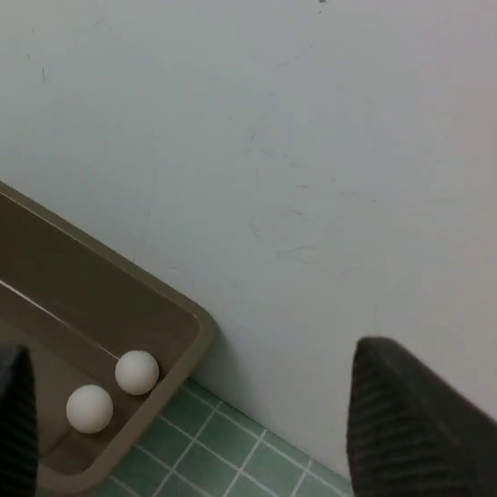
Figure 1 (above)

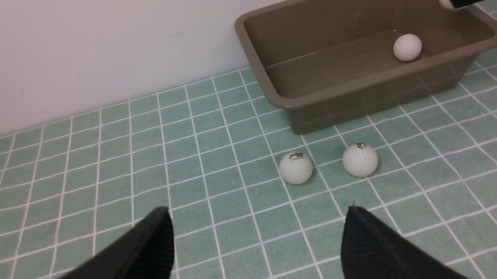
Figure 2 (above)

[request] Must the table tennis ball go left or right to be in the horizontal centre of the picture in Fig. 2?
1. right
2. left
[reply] 2
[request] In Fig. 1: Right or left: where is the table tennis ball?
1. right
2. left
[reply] 2
